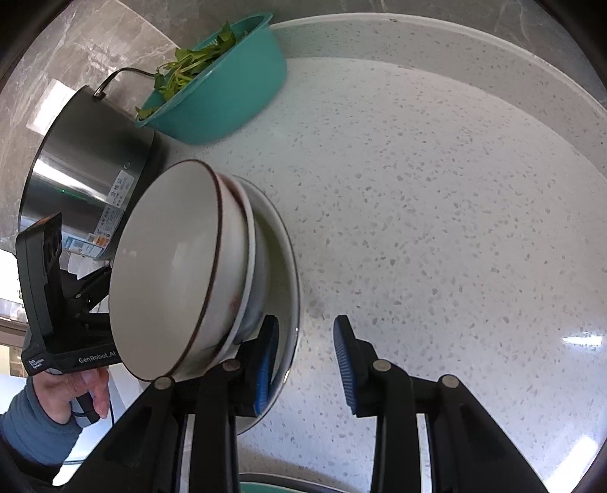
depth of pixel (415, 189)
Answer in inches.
5.1 in
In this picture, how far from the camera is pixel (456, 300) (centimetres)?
10.5 cm
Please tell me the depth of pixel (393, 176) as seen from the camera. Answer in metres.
0.136 m
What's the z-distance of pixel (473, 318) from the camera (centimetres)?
9.9 cm
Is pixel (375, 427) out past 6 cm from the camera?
Yes
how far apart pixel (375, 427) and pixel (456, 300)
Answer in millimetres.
86 mm
